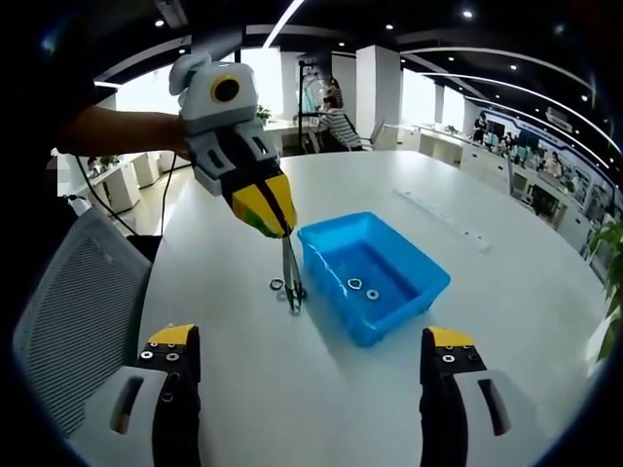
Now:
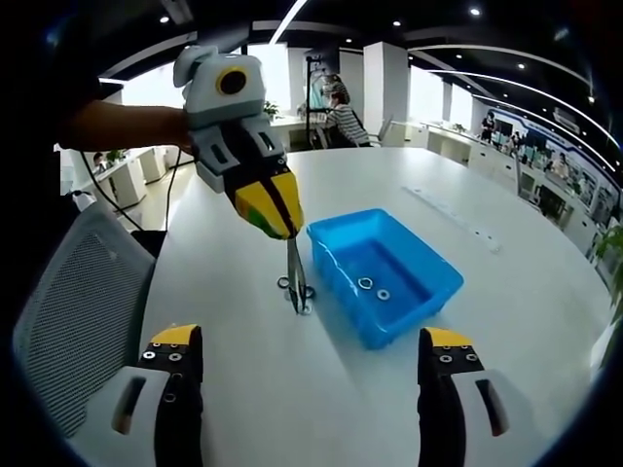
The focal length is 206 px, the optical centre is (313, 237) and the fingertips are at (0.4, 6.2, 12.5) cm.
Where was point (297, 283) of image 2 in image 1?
[292, 281]
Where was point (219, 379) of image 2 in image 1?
[215, 379]
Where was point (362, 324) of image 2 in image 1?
[352, 322]
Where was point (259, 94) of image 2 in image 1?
[252, 101]
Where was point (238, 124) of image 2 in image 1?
[233, 129]
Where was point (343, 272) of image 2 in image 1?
[333, 274]
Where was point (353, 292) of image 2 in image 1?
[343, 292]
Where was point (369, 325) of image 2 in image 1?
[358, 323]
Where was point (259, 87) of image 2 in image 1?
[251, 94]
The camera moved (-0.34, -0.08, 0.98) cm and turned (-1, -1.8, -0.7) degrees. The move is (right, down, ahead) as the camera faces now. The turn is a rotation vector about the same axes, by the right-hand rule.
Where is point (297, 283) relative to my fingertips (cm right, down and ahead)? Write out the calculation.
Same point in image 1: (292, 281)
Lens distortion: small
Without the rotation = (292, 281) rotated by (1, 1.8, 0.7) degrees = (298, 277)
Shift in y = 277 - 283 = -6 px, too small to triangulate
Depth by eye ≈ 17.6 cm
Right of the camera = (x - centre x) * depth / focal length = (297 - 313) * 17.6 / 206 = -1.4 cm
Down from the camera = (y - centre y) * depth / focal length = (283 - 237) * 17.6 / 206 = 3.9 cm
Offset = (right, down, depth) - fingertips = (-1.4, 3.9, 17.6) - (0.4, 6.2, 12.5) = (-1.8, -2.3, 5.1) cm
Would the fingertips close on that exact spot? no
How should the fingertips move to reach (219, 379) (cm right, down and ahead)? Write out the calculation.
Same point in image 1: (215, 379)
Lens distortion: too large to triangulate
Depth by eye ≈ 14.7 cm
Right of the camera ≈ -8.9 cm
Down from the camera ≈ 13.6 cm
Offset = (right, down, depth) - fingertips = (-8.9, 13.6, 14.7) - (0.4, 6.2, 12.5) = (-9.3, 7.4, 2.2) cm
Would the fingertips close on that exact spot? no
